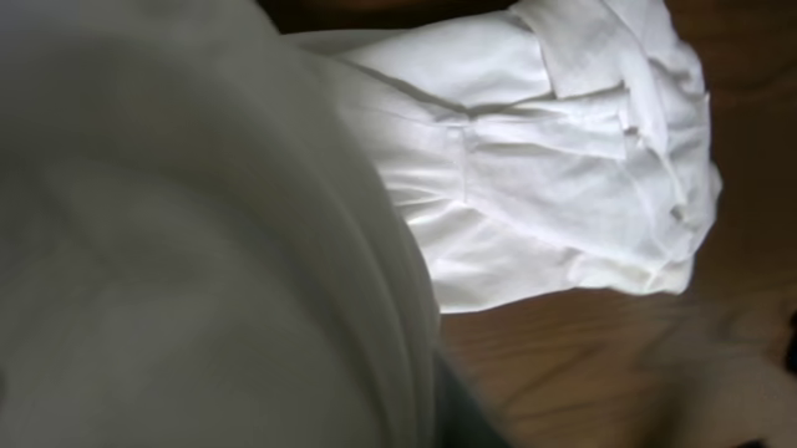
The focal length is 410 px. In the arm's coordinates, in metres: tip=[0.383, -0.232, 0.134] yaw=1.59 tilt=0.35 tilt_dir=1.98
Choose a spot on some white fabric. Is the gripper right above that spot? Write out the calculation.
White fabric: at (524, 111)
Going straight down, the gripper lands at: (318, 208)
Offset right in the image ~ 0.105 m
Offset up in the image ~ 0.052 m
Image right, in the arm's axes = (cos(yaw), sin(yaw)) = (cos(1.59), sin(1.59)) = (-0.019, 1.000)
Image up, in the arm's axes = (-sin(yaw), cos(yaw)) = (-1.000, -0.019)
Move = offset right * image right + offset up * image up = 0.105 * (-0.019, 1.000) + 0.052 * (-1.000, -0.019) = (-0.054, 0.104) m
Goal = tip + move = (0.383, -0.232) + (-0.054, 0.104) = (0.329, -0.128) m
Distance to move = sqrt((-0.054)**2 + 0.104**2) = 0.117 m
Lined up (within 0.02 m)? 0.117 >= 0.02, so no
